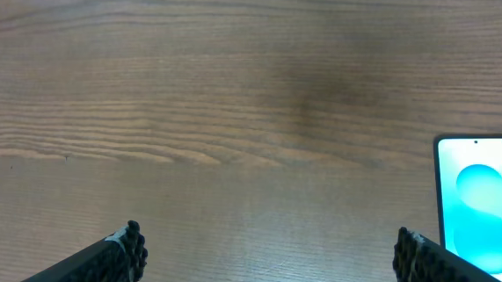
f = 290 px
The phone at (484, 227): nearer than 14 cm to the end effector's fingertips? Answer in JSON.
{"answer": false}

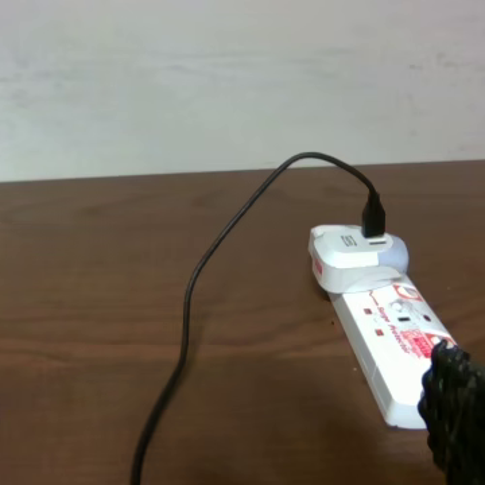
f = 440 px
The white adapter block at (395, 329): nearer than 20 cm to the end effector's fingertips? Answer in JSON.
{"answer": false}

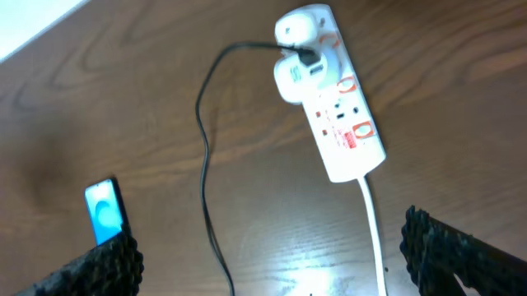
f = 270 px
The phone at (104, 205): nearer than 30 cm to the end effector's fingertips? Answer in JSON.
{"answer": false}

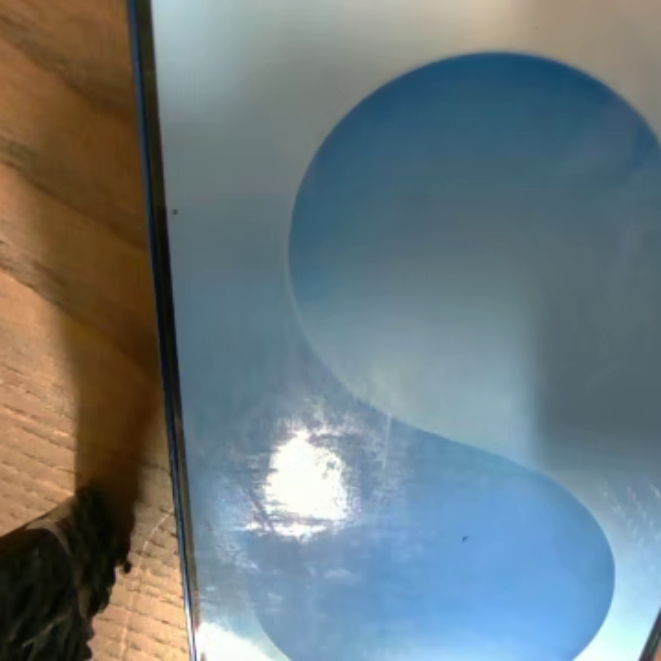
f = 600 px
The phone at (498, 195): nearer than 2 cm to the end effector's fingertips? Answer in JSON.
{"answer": false}

